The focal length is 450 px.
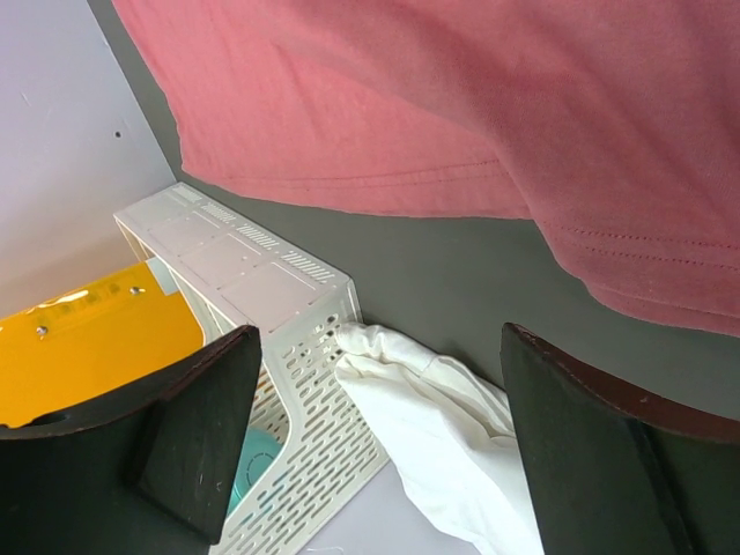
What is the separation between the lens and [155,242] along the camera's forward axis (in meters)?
0.443

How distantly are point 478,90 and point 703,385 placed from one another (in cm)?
14.4

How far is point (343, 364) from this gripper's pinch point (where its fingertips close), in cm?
22.4

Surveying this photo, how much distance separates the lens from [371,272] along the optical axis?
0.324 meters

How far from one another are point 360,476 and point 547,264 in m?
0.360

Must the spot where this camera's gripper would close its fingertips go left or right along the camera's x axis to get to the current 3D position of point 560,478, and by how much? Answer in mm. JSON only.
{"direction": "right", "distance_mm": 40}

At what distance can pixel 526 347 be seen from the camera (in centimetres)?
12.2

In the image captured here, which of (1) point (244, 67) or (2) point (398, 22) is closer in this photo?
(2) point (398, 22)

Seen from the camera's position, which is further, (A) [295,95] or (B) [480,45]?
(A) [295,95]

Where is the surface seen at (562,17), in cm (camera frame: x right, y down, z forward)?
(5.7, -8.0, 13.7)

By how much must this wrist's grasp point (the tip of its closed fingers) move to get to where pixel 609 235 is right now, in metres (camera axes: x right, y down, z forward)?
(0.077, -0.033, 0.000)

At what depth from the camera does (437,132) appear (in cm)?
20.3

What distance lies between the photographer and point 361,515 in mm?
464

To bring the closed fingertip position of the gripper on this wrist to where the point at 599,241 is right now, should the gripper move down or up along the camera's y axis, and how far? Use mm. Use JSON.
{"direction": "up", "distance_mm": 32}

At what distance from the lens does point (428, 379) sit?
312 mm

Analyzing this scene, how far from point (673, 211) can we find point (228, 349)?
0.459 ft

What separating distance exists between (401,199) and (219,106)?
198 mm

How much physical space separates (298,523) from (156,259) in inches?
11.36

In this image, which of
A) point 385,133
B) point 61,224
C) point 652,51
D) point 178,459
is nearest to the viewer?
point 178,459

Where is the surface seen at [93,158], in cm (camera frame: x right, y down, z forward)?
(-32.1, -13.6, 50.8)

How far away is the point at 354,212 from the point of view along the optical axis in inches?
11.23

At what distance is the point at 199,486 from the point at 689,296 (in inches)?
6.08

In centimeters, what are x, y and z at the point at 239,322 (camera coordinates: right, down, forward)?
(-9.9, 3.2, 33.0)

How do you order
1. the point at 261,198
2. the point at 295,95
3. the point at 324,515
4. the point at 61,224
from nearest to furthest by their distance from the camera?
the point at 295,95 → the point at 261,198 → the point at 324,515 → the point at 61,224

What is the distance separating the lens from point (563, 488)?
3.84 inches

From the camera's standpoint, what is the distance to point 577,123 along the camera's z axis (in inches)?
5.68

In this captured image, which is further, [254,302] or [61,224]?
[61,224]
